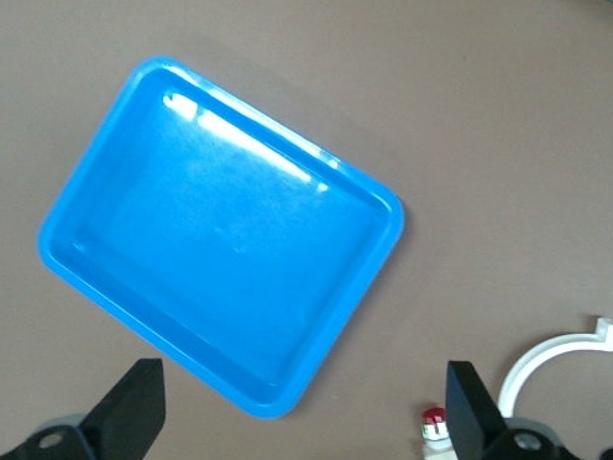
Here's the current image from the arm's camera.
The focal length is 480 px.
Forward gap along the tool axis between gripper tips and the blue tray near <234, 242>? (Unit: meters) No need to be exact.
0.35 m
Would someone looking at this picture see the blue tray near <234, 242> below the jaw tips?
no
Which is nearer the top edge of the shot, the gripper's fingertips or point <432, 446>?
the gripper's fingertips
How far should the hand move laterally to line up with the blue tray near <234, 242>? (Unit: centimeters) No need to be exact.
10 cm to the left
